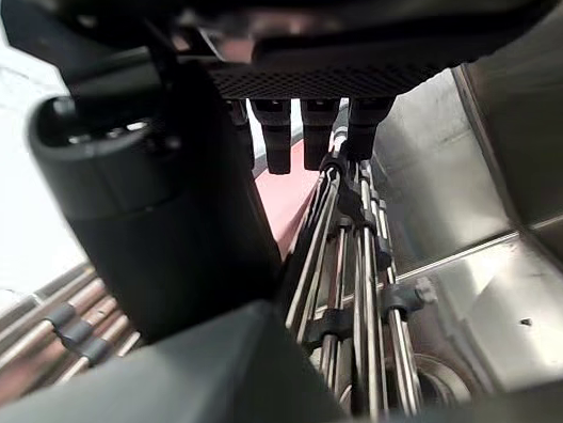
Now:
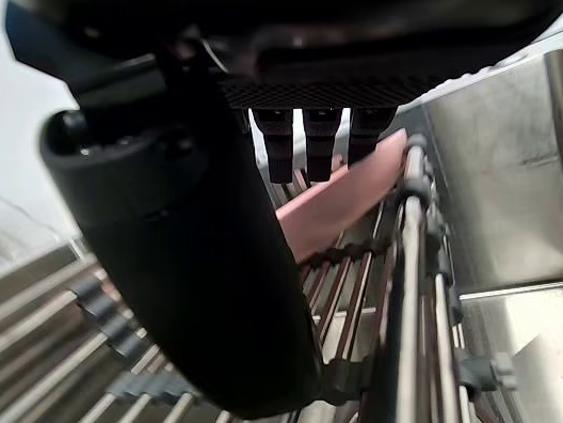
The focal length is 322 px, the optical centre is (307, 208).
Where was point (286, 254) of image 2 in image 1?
on the gripper
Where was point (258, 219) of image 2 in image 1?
on the gripper
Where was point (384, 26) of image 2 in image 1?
on the gripper
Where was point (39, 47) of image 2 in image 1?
on the gripper
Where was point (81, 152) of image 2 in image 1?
on the gripper
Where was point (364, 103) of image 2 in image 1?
on the gripper
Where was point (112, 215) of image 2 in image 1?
on the gripper
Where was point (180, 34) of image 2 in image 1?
on the gripper
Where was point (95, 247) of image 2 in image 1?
on the gripper
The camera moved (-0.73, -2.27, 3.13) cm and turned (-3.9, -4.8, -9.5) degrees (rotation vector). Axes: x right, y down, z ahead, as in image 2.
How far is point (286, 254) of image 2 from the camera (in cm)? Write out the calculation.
In image 1: it moves with the camera, so can't triangulate
Depth by eye: about 6.5 cm
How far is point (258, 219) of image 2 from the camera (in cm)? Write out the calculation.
In image 1: it moves with the camera, so can't triangulate
Depth by eye: about 5.7 cm
